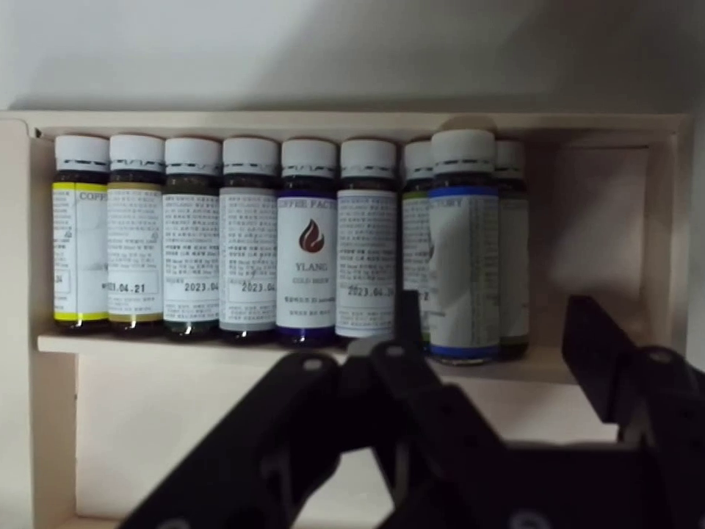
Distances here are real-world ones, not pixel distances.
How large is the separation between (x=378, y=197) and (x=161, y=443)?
14.8 cm

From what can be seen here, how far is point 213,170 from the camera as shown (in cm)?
22.3

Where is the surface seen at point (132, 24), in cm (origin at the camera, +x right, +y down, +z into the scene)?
(-9.6, -10.5, 24.6)

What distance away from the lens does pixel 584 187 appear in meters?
0.208

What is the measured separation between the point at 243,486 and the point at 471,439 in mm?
37

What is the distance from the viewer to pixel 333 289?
0.211 metres

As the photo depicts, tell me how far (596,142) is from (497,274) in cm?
6.6

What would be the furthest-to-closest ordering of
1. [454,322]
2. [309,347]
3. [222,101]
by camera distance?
1. [222,101]
2. [309,347]
3. [454,322]

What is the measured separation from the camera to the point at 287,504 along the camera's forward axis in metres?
0.101

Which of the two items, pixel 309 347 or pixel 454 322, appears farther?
pixel 309 347

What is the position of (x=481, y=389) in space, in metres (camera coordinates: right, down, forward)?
(0.053, 0.051, 0.217)

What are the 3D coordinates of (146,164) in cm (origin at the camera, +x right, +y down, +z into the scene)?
(-8.3, -4.0, 22.7)

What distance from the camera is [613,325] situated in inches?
5.36

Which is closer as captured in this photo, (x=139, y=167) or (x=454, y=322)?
(x=454, y=322)

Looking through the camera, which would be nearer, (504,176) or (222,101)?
(504,176)

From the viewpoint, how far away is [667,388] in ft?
0.338

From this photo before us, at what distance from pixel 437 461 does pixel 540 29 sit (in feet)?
0.625

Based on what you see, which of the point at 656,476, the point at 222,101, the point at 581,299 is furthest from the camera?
the point at 222,101

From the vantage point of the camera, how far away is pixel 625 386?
122 mm

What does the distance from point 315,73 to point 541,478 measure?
193 millimetres

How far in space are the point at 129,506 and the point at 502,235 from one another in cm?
20.4

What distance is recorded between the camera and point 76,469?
0.838 ft

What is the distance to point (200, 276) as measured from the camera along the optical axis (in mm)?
221
